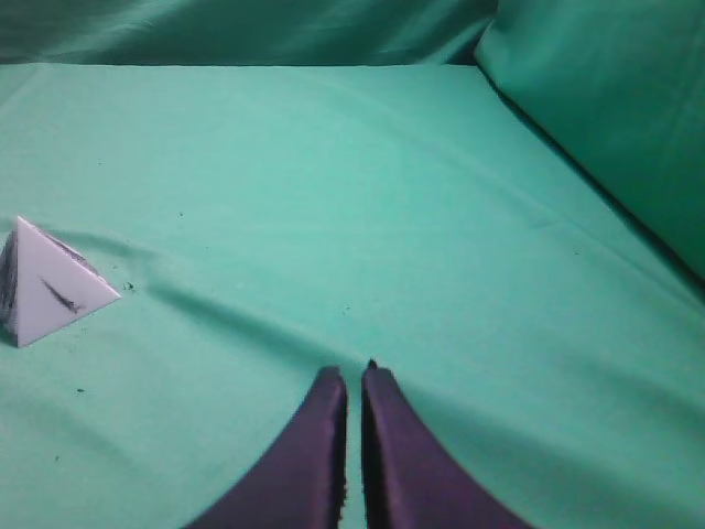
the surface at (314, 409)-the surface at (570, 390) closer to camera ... The surface at (314, 409)
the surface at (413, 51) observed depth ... 28.4 inches
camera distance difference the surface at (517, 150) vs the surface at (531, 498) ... 10.4 inches
